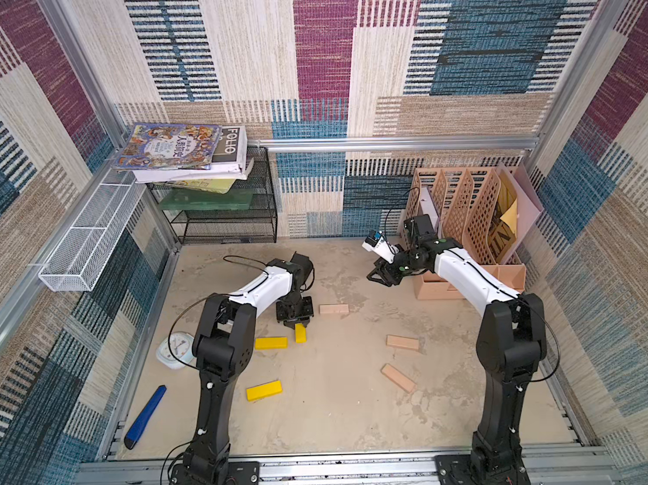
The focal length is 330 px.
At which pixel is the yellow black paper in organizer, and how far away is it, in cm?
(502, 232), 100.8 cm
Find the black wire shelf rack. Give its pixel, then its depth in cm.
(196, 211), 116.2 cm
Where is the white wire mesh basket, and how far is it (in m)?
(77, 258), 0.725 m
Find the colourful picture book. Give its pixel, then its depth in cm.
(153, 146), 83.0 cm
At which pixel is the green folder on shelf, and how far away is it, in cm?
(171, 199), 101.4 cm
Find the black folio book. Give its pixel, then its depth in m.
(230, 162), 0.820 m
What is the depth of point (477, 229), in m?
1.151
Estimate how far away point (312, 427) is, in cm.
81.9
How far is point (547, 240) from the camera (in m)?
0.962
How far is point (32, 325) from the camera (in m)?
0.657
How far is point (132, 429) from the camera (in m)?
0.822
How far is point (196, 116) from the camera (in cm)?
89.7
